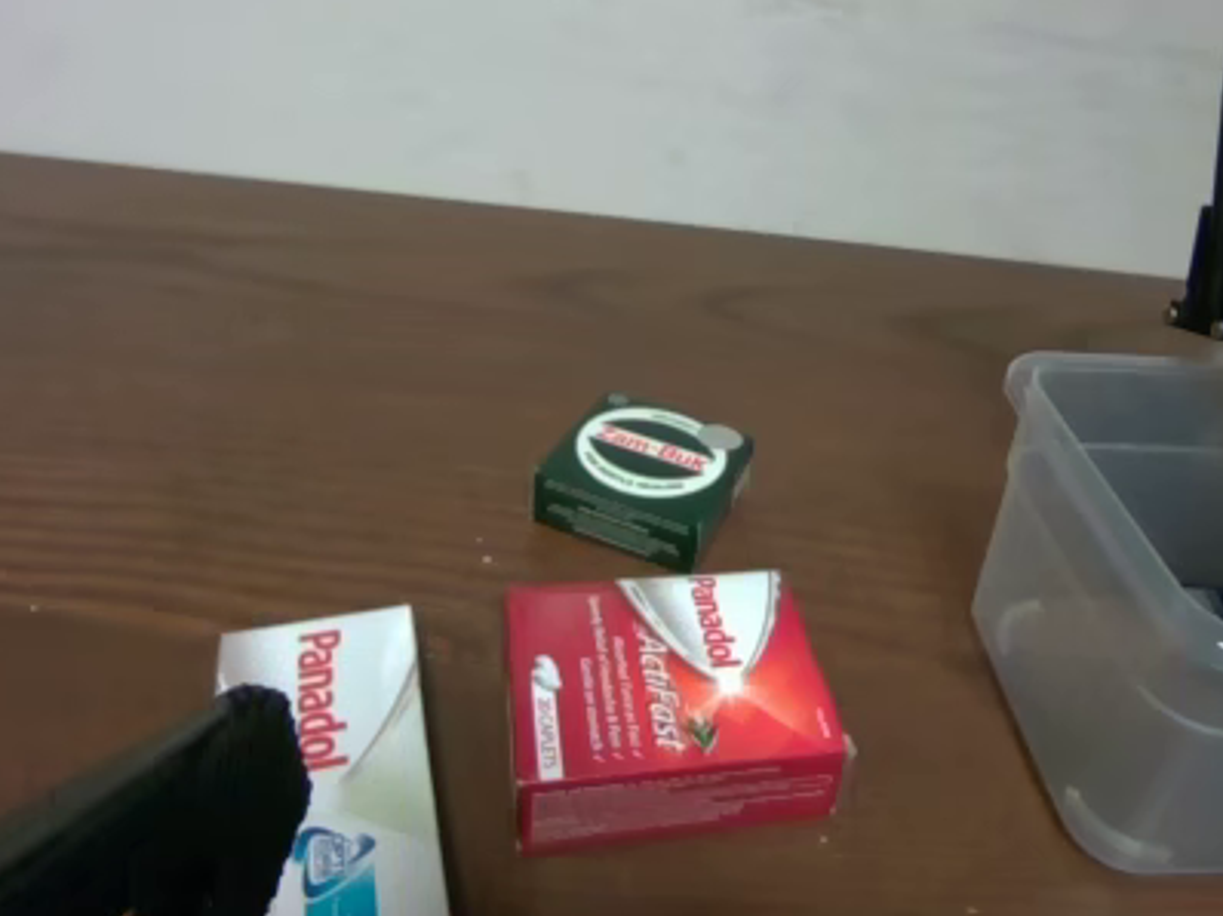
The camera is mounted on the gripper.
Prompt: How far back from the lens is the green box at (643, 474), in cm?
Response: Estimated at 36.0cm.

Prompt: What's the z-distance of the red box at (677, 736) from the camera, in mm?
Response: I'd say 261mm.

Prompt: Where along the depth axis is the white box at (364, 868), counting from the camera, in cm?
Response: I'd estimate 22.1cm.

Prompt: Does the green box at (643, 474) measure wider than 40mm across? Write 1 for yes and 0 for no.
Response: 1

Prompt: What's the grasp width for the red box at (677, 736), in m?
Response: Close to 0.085m.

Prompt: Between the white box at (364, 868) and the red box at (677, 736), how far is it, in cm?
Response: Close to 8.0cm.

